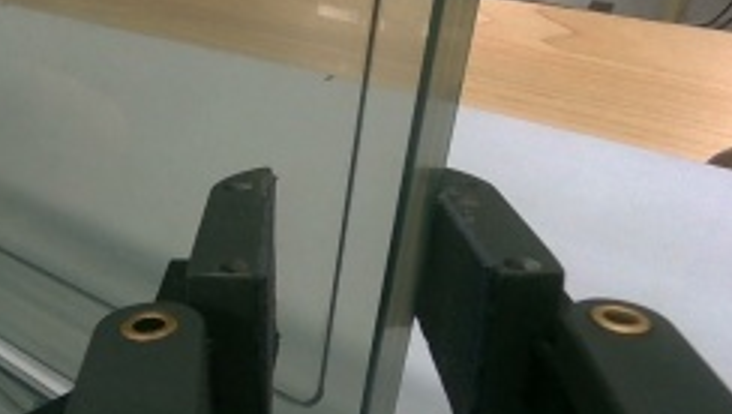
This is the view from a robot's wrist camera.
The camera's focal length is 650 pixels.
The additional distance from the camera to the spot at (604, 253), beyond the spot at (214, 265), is 107mm.
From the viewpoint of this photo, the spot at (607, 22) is 291mm away.
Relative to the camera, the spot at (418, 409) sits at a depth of 157mm.
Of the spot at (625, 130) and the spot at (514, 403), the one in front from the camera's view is the spot at (514, 403).
